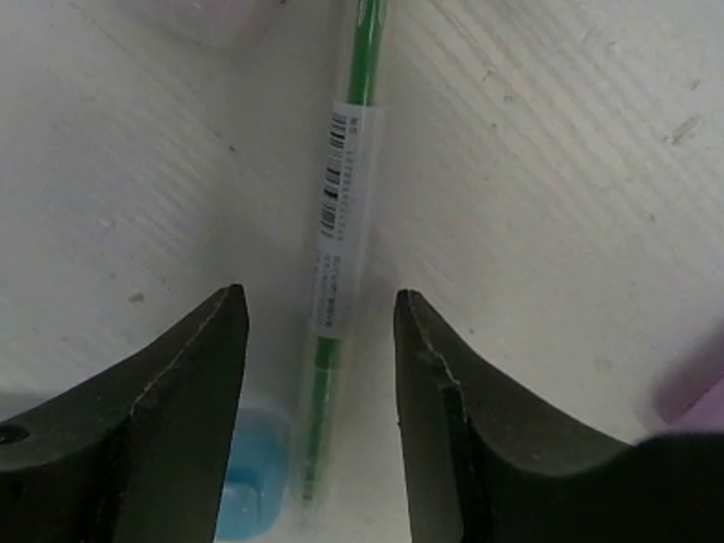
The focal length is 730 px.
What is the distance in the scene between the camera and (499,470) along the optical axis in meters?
0.07

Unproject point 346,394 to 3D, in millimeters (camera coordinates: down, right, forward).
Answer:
(27, -4, 164)

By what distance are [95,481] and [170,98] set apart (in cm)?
9.2

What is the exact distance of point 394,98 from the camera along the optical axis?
139mm

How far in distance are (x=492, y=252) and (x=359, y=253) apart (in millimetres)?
28

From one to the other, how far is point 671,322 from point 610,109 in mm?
50

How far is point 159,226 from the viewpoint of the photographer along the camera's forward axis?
0.15 metres

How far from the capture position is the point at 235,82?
137mm

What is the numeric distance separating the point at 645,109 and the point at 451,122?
0.04 metres

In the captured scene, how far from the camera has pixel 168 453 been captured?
8.9 cm

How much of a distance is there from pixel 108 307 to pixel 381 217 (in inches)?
2.44

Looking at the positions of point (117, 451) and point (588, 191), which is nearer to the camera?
point (117, 451)

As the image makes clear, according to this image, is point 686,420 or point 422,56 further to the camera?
point 686,420

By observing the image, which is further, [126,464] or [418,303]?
[418,303]

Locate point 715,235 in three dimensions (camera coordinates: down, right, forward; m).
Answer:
(-0.008, 0.074, 0.151)

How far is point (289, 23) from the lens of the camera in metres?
0.13

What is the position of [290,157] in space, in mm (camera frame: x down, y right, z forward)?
(-23, -14, 143)

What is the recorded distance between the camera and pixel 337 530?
0.18m

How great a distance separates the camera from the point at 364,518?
0.584 ft

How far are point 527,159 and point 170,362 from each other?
8.1 centimetres

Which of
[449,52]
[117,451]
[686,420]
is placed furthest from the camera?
[686,420]

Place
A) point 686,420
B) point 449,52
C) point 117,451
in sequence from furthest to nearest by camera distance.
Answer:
point 686,420
point 449,52
point 117,451

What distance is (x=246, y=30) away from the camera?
134 mm
